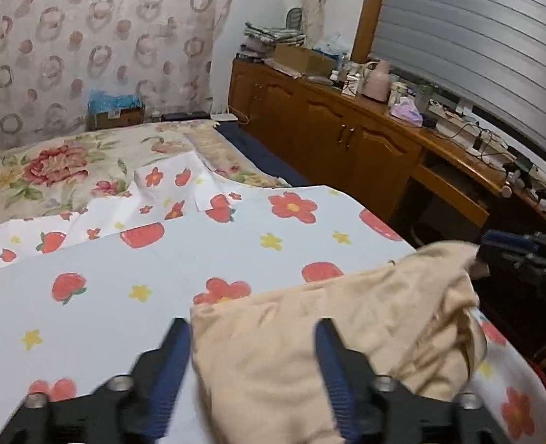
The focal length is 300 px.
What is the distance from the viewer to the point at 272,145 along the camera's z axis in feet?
6.252

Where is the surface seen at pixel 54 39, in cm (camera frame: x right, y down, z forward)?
(-119.8, -109.9, 114.6)

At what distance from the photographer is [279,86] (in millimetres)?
1708

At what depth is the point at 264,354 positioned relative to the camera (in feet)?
0.537

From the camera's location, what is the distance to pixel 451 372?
15.6cm

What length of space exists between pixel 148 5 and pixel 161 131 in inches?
39.26

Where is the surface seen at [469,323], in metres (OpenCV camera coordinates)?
(0.138, 0.065, 0.168)

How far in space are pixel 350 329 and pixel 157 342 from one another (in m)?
0.138

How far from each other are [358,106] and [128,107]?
4.129ft

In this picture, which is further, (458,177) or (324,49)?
(324,49)

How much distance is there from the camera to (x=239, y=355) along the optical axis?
16.7 centimetres

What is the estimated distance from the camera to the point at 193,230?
1.005 feet

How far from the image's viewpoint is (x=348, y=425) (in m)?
0.062

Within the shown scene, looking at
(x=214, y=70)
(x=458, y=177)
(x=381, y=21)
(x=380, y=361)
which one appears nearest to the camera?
(x=380, y=361)

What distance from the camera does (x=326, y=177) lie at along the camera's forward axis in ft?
5.256

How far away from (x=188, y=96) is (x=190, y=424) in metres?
2.080

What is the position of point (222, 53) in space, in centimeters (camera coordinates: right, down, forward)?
(-33.2, -120.4, 187.9)

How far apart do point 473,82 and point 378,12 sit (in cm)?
74.3

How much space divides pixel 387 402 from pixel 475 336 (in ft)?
0.497

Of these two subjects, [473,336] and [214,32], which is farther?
[214,32]

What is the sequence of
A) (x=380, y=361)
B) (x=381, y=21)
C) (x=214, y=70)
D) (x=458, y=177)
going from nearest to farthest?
(x=380, y=361)
(x=458, y=177)
(x=381, y=21)
(x=214, y=70)

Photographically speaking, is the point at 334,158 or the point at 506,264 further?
the point at 334,158

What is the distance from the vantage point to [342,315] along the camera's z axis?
0.196m
